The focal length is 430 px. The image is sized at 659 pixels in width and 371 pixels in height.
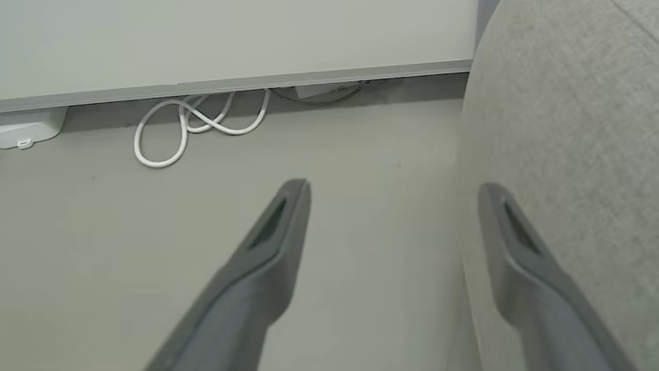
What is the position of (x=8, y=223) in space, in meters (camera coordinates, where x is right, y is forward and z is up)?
(-0.412, 0.611, -0.049)

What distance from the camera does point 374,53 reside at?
0.59 meters

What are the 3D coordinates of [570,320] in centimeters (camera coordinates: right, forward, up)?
(3.9, 6.4, -2.2)

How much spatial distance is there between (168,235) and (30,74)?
0.32 m

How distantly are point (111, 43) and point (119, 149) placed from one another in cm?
16.2

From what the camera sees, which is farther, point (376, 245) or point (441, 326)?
point (376, 245)

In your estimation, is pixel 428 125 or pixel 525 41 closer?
pixel 525 41

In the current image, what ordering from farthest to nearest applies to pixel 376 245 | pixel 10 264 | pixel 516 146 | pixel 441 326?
pixel 10 264, pixel 376 245, pixel 441 326, pixel 516 146

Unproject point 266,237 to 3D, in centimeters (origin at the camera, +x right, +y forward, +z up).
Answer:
(-1.3, 9.1, -1.1)

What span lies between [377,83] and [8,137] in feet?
1.90

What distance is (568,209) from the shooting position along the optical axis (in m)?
0.14

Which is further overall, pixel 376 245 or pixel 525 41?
pixel 376 245

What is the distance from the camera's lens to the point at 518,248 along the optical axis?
0.08 meters

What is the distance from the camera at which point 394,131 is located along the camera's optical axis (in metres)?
0.63

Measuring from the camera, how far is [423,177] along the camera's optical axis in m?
0.56

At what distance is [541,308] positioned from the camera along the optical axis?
6.8 cm

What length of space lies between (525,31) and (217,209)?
45.8 centimetres

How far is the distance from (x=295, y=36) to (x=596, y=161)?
51.0 cm

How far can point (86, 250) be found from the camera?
556mm

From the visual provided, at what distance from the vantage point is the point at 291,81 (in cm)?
63.3

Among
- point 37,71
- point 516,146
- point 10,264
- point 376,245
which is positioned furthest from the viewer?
point 37,71

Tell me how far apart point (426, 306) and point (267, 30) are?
40.2 centimetres

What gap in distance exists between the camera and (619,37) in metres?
0.14
